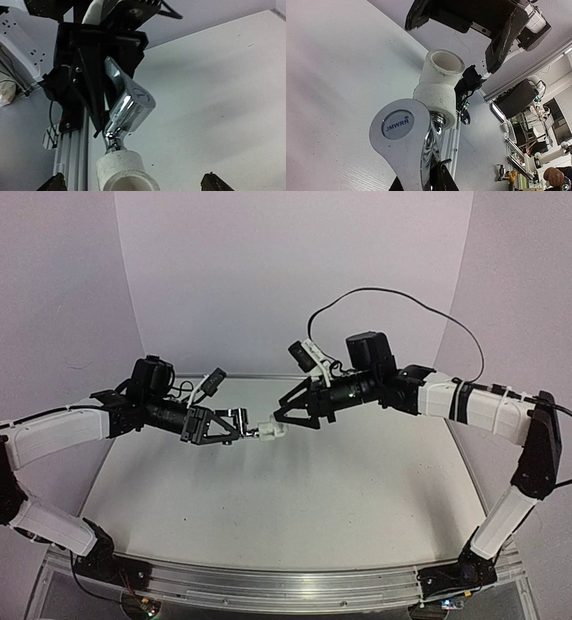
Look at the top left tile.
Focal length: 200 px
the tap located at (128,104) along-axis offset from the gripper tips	6.8cm
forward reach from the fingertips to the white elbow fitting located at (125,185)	1.4cm
